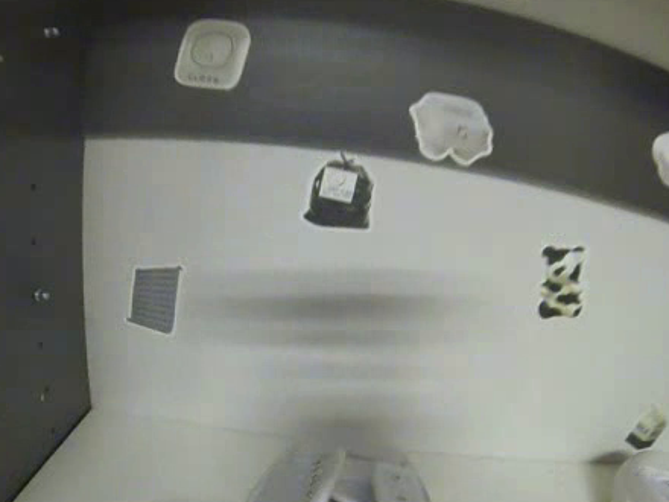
camera range to the surface at x=57, y=2 - 0.18 metres
the surface at x=282, y=157 depth - 0.26 metres
viewer distance to the surface at x=272, y=184 - 0.26 metres
Euclidean distance the shoe cabinet seen at x=494, y=358 to the surface at x=333, y=295 - 0.11 metres
the surface at x=57, y=2 ↔ the surface at x=358, y=321 distance - 0.26 metres
